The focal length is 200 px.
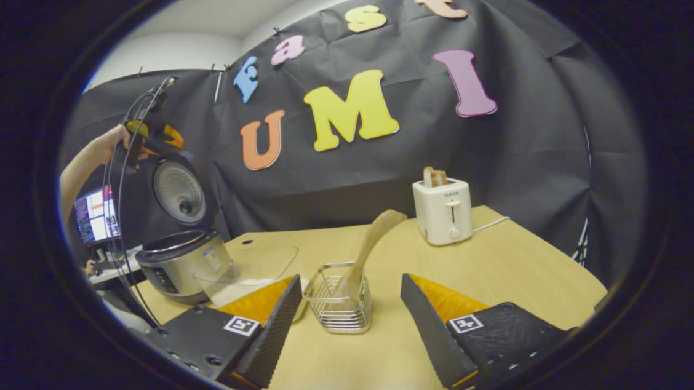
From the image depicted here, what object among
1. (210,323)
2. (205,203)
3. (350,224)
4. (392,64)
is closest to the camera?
(210,323)

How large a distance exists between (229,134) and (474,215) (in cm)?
136.1

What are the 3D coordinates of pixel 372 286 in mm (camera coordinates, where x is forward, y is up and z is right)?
(366, -206, 52)

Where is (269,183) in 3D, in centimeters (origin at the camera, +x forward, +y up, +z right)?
(93.8, 6.7, -37.7)

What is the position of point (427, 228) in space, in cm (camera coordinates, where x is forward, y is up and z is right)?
(49.5, -9.7, 21.0)

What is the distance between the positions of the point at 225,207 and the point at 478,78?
1.481 metres

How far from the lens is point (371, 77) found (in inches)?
25.42

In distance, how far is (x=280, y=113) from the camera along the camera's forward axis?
0.886 metres

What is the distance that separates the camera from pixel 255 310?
8.3 centimetres

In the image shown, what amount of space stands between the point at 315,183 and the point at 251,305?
2.459 feet

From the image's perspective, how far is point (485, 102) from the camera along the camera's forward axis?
1.596 feet

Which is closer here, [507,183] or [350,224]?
[507,183]

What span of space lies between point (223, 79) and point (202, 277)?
5.227 ft

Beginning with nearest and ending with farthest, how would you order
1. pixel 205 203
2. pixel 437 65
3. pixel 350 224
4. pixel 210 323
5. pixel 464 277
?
pixel 210 323
pixel 464 277
pixel 205 203
pixel 437 65
pixel 350 224

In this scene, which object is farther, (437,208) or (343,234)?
(343,234)

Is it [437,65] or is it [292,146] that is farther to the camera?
[292,146]

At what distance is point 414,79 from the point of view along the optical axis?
0.578m

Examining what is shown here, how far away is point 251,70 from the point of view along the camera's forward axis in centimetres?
98.3

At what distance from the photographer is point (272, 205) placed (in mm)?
957

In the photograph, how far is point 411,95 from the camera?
0.598 meters

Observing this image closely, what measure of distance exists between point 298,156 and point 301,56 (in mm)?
623

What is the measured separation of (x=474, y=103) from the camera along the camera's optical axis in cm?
50.4

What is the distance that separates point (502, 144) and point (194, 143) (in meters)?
1.633
